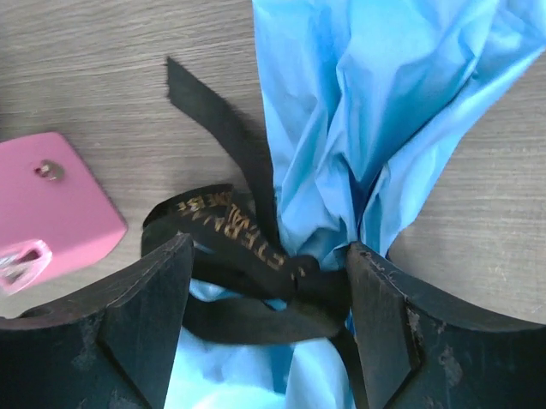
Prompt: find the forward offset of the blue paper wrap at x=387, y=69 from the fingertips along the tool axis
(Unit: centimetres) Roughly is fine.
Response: 3 centimetres

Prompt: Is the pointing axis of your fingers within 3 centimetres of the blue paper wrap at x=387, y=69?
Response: nope

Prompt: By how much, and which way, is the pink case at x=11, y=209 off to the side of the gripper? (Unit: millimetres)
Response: left: 177 millimetres

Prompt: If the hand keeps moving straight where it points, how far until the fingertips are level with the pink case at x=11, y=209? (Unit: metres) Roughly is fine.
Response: 0.07 metres

